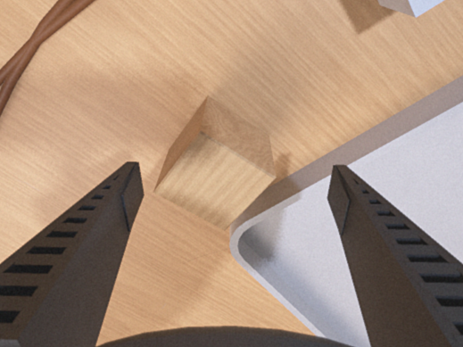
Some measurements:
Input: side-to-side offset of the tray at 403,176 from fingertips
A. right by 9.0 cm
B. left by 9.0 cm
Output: A.
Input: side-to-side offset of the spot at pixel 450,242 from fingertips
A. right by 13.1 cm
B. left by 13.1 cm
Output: A.
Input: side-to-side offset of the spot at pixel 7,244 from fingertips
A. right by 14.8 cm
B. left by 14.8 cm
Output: B.
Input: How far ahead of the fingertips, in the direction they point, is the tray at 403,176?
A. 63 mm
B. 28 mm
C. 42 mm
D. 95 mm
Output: C.
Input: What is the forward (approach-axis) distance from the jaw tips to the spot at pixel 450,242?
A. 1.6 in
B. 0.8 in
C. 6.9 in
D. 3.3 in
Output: A.
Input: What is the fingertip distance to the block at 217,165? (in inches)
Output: 0.4 in
